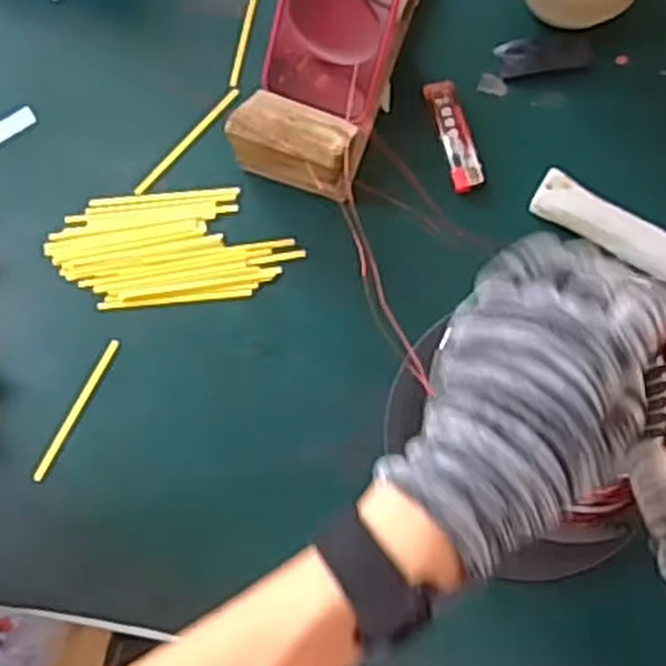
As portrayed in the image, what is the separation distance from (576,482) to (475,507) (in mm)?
44

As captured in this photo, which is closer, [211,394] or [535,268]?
[535,268]

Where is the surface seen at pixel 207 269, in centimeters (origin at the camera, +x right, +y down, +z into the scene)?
(-8.9, -4.6, 64.6)

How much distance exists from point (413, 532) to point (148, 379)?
1.128 ft

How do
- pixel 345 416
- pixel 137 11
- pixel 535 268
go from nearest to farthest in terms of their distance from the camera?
pixel 535 268 < pixel 345 416 < pixel 137 11

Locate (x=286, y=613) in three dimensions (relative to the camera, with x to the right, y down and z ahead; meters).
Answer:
(-0.016, 0.104, 0.325)

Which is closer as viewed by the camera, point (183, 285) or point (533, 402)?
point (533, 402)

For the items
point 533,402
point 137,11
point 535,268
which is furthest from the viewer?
point 137,11

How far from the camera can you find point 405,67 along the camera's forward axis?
665 millimetres

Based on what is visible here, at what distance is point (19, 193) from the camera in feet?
2.181

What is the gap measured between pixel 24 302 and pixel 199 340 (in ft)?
0.419

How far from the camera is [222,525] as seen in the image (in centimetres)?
59.2

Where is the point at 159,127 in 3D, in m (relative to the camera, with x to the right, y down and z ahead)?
(-0.127, -0.153, 0.672)

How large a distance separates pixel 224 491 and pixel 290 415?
0.067 m

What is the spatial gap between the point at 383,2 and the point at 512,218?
0.570ft

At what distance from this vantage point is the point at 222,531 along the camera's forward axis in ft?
1.935

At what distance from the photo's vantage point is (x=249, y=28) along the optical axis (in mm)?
681

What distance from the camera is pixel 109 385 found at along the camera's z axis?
0.636 meters

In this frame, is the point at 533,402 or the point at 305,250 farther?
the point at 305,250

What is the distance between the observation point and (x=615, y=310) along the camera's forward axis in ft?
1.160

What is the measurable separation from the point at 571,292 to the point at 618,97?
348mm

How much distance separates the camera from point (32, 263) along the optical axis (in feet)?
2.148

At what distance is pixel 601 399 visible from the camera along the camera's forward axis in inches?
13.35
